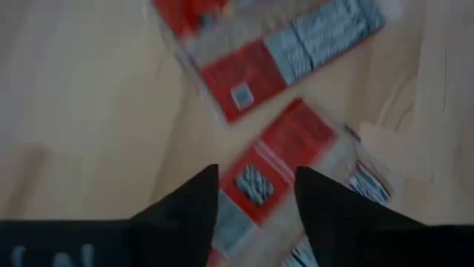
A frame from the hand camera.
What distance lies between the loose bag near (259, 159) and the tips of the gripper in inches?
2.2
